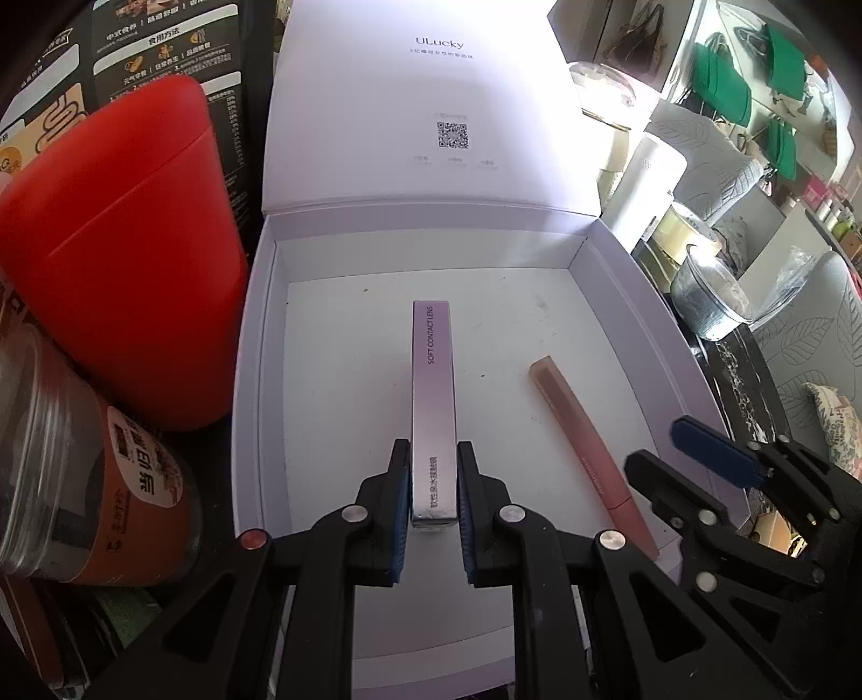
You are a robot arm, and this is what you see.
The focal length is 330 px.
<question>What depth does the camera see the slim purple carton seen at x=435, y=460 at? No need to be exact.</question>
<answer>11 cm</answer>
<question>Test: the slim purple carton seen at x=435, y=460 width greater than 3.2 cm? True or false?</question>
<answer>false</answer>
